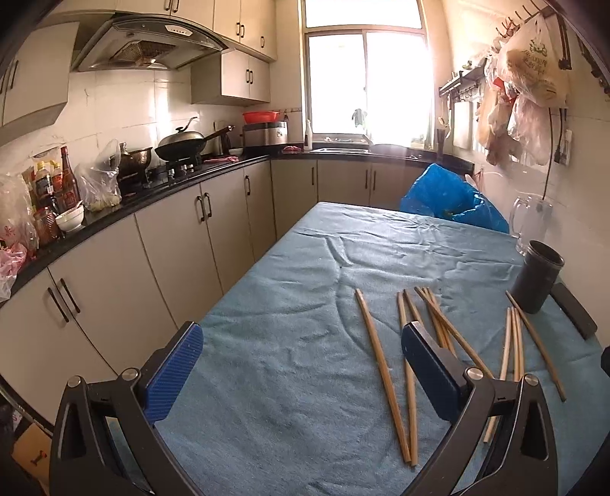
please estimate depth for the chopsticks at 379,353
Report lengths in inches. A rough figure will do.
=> Approximately 9 inches.
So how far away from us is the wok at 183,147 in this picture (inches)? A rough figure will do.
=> I'd estimate 42 inches.
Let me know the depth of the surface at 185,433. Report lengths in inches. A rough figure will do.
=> It's roughly 6 inches from the lens.
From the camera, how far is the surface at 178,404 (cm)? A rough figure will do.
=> Roughly 17 centimeters.
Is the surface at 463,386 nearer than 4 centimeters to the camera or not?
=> No
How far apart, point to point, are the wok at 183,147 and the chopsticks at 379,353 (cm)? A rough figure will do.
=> Roughly 130 centimeters in a straight line.
